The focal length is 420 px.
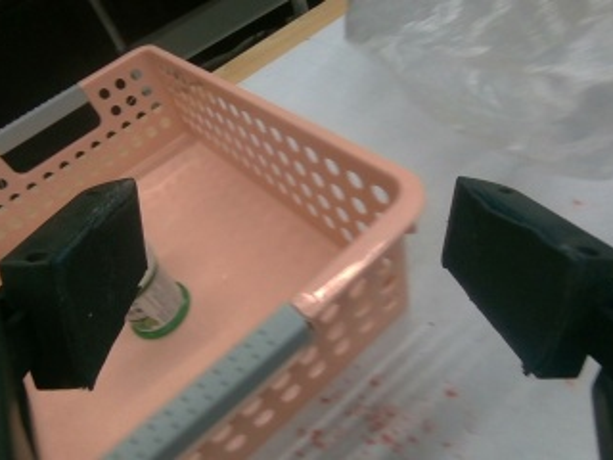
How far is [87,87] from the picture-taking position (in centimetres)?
31.0

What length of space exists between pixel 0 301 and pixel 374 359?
0.165 meters

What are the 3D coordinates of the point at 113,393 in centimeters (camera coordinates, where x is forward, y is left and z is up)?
(21.9, 10.6, -9.0)

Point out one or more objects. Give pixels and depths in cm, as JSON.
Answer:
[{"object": "jar", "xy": [159, 307], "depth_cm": 22.7}]

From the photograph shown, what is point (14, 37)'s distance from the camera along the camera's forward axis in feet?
4.392

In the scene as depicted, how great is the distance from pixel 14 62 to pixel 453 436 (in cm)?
178.1

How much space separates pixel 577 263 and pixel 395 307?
13.3cm

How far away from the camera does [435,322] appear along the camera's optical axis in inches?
8.06

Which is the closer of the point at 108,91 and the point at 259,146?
the point at 259,146

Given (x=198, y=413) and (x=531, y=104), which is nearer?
(x=198, y=413)

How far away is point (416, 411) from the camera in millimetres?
181

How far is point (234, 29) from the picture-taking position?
67.84 inches

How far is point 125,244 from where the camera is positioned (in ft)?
0.298

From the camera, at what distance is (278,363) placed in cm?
12.6

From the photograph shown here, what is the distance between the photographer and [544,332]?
79 millimetres

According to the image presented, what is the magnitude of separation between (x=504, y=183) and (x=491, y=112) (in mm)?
68

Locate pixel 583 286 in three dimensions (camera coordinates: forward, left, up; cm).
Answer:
(7.2, -4.6, -0.9)

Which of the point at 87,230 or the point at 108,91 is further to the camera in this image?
the point at 108,91
